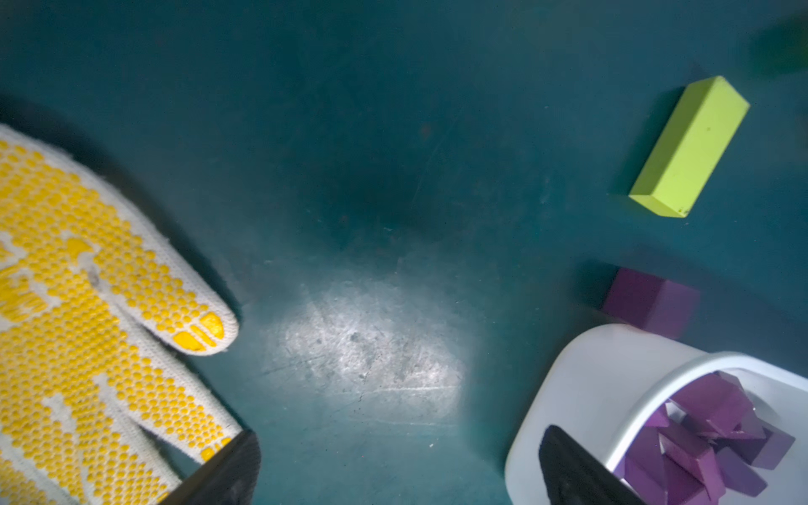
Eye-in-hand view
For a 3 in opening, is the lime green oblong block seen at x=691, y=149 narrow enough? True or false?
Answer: true
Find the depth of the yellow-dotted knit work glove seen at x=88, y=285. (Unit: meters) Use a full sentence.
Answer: Relative to the camera, the yellow-dotted knit work glove seen at x=88, y=285 sits at a depth of 0.123 m.
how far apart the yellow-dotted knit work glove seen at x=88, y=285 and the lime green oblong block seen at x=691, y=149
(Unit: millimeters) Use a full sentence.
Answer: In the real scene, the yellow-dotted knit work glove seen at x=88, y=285 and the lime green oblong block seen at x=691, y=149 are separated by 297 mm, point to point.
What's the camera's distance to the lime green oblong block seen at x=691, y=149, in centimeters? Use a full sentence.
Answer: The estimated depth of the lime green oblong block seen at x=691, y=149 from the camera is 14.8 cm.
